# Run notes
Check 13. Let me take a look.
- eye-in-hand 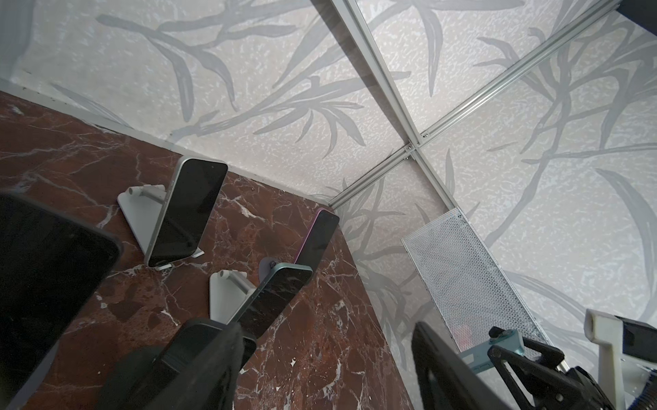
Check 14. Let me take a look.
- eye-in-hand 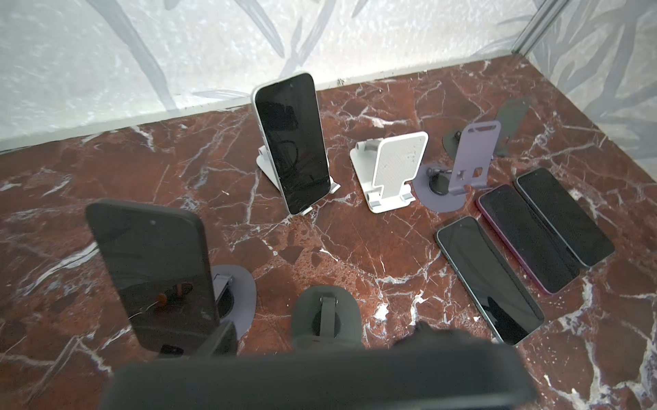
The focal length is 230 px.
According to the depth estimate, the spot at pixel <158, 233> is 14.7cm from the camera.
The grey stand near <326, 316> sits 25.7cm from the camera.
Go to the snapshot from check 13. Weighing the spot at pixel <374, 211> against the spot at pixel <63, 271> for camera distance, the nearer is the spot at pixel <63, 271>.
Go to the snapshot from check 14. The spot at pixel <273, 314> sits 26.9cm from the camera.
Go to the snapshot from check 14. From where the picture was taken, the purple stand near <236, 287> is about 27.6cm away.
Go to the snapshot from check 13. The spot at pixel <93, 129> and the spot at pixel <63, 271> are 30.5cm apart.
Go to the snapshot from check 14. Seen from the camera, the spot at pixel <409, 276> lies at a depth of 30.1cm.
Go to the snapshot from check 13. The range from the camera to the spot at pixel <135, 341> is 26.3cm.
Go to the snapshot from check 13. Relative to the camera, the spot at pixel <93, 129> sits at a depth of 34.4cm.
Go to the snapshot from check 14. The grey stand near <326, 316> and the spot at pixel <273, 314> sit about 6.3cm from each other.
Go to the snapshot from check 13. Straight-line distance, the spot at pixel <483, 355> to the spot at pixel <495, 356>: 2.4cm.
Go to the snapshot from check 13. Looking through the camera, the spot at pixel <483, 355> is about 30.0cm away.
